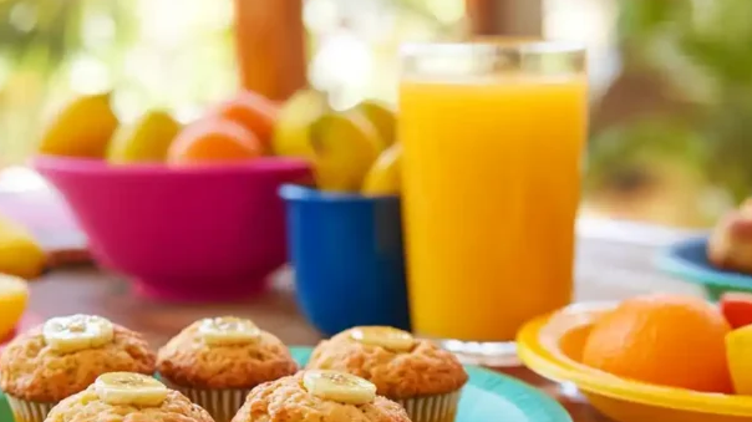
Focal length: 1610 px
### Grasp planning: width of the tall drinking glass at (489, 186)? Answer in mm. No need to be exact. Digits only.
77

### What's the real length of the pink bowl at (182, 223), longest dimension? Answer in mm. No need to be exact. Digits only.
131

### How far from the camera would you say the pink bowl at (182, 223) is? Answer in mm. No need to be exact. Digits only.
803

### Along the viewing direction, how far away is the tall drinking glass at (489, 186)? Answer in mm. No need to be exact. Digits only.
697

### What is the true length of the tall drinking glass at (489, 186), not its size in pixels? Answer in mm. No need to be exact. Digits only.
141

